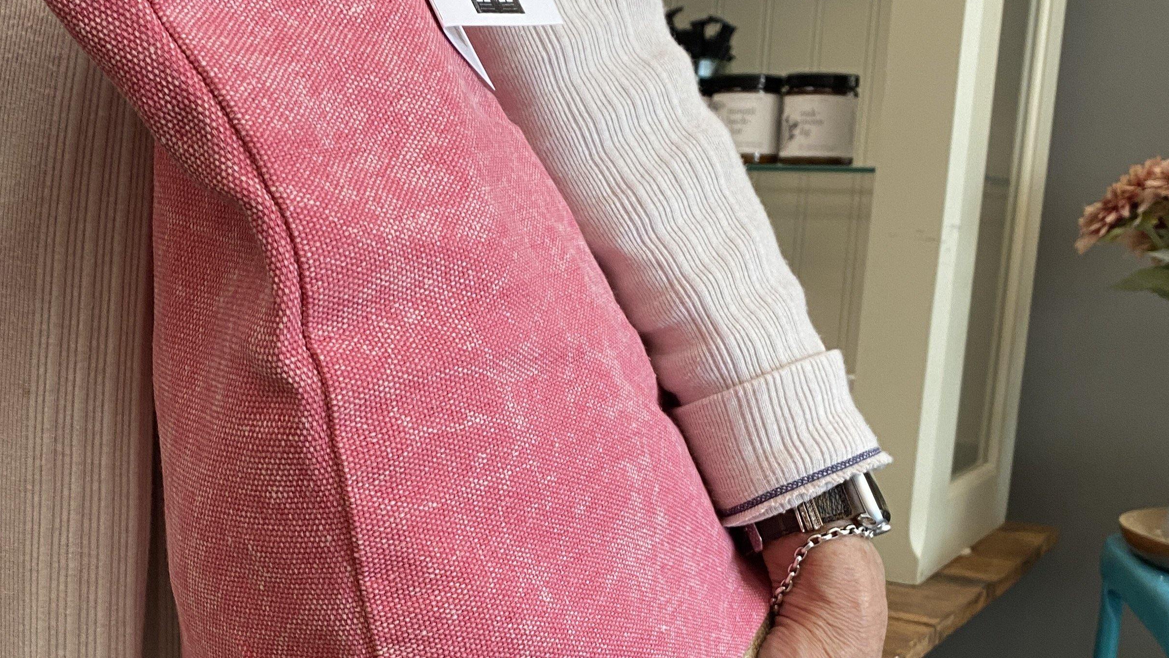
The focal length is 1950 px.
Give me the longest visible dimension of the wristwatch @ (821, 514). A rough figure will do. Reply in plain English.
I make the wristwatch @ (821, 514) about 7 centimetres.
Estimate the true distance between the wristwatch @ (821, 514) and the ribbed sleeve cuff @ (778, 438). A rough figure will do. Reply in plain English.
About 6 centimetres apart.
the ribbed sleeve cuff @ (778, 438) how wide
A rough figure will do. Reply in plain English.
About 8 centimetres.
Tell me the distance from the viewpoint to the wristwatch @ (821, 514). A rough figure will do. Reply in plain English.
I'd say 95 centimetres.
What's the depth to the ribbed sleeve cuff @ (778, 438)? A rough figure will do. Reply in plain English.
It's 90 centimetres away.
